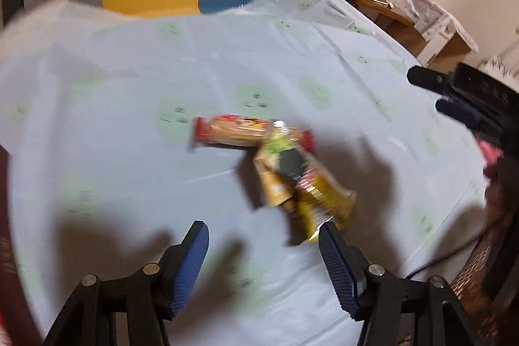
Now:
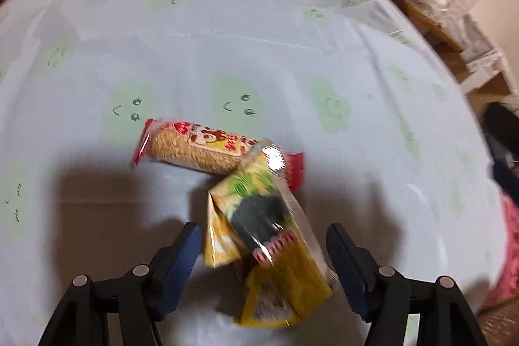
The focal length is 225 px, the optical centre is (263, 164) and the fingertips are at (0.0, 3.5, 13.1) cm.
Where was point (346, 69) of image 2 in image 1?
[319, 63]
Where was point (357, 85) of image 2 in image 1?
[330, 73]
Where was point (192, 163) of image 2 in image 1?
[237, 141]
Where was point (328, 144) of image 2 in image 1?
[321, 118]
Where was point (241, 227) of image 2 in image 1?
[285, 173]
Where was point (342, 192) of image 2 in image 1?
[341, 149]
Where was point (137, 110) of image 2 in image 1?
[181, 115]
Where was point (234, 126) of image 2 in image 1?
[256, 116]
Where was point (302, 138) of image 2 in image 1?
[303, 117]
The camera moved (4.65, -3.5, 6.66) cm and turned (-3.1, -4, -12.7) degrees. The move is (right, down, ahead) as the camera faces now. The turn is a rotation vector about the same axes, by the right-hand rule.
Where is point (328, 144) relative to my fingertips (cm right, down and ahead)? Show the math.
Same point in image 1: (321, 118)
Lens distortion: small
With the camera's turn undone = (321, 118) rotated by (3.1, 4, 12.7) degrees = (349, 120)
Parallax in y = 120 - 144 = -24 px
Pixels from centre = 120 - 164 = -44 px
Depth = (focal length × move down - pixels from centre × move ahead) / parallax = (225 × (-3.5) - (-44) × 6.66) / (-24) = (-787.5 - (-293.04)) / (-24) = -494.46 / (-24) = 20.6 cm
Right of the camera ≈ 6.2 cm
Down from the camera ≈ -2.0 cm
From the fingertips = (right, down, depth) - fingertips = (6.2, -2.0, 20.6) - (0.0, 3.5, 13.1) = (6.2, -5.5, 7.5) cm
Between the fingers? no
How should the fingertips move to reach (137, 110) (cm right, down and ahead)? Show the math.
Same point in image 1: (181, 115)
Lens distortion: too large to triangulate
Depth ≈ 15.6 cm
Right of the camera ≈ -10.1 cm
Down from the camera ≈ -4.3 cm
From the fingertips = (right, down, depth) - fingertips = (-10.1, -4.3, 15.6) - (0.0, 3.5, 13.1) = (-10.1, -7.8, 2.5) cm
Between the fingers? no
